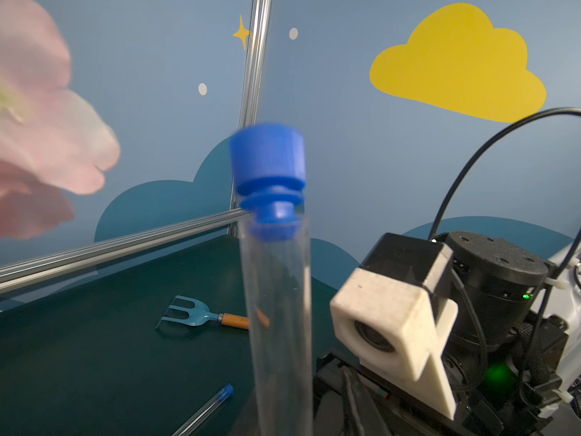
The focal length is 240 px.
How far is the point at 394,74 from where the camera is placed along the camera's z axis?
1.803 feet

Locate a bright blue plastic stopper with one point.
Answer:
[266,166]

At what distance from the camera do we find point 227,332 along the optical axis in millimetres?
469

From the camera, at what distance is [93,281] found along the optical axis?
0.52 m

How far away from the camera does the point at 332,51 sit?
0.60m

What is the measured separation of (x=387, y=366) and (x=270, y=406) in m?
0.05

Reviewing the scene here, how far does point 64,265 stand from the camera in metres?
0.44

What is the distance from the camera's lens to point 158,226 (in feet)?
1.99

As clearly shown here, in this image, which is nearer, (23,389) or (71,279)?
(23,389)

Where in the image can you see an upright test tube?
[280,302]

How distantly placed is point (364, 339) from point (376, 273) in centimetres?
2.3

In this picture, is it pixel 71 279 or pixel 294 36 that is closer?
pixel 71 279

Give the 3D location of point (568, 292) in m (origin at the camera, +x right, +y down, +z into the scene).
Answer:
(0.275, 0.068, 0.217)

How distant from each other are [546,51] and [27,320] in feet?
3.20

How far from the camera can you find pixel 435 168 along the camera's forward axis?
0.54 m

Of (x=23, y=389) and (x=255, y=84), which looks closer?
(x=23, y=389)

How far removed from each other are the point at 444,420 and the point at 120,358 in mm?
450

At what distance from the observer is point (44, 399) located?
31.9 cm

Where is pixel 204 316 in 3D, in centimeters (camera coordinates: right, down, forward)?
(-16.4, 17.9, 47.2)
